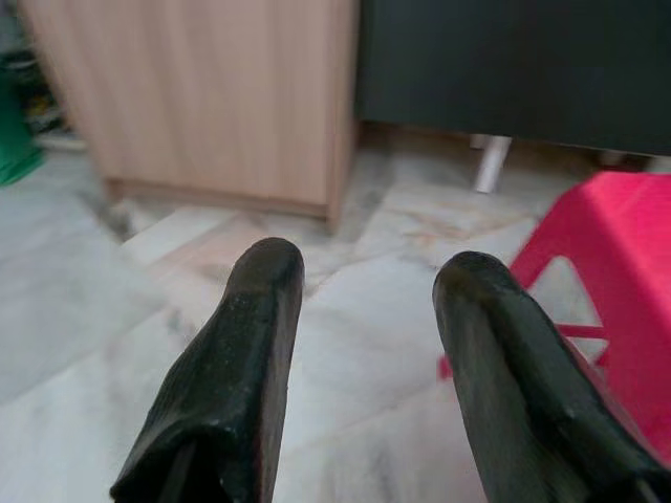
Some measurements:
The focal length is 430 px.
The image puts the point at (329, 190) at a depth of 95.4 cm.
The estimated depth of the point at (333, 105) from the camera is 81.4 cm.
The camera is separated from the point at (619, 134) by 93.5 cm.
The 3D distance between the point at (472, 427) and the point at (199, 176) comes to 98.6 cm.
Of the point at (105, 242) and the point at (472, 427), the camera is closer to the point at (472, 427).
